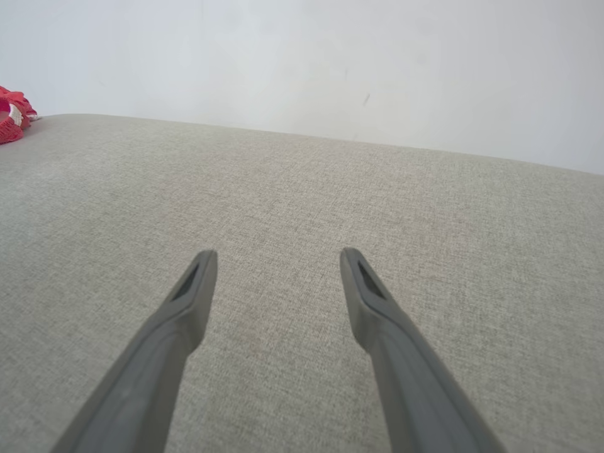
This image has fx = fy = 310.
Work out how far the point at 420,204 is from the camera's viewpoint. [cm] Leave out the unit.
19.2
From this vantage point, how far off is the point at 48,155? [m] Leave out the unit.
0.273
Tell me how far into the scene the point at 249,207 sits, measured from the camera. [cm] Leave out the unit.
19.4
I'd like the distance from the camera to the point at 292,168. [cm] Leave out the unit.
23.5
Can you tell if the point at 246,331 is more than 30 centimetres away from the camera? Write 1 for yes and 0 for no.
0
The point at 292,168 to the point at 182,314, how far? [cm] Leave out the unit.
17.3
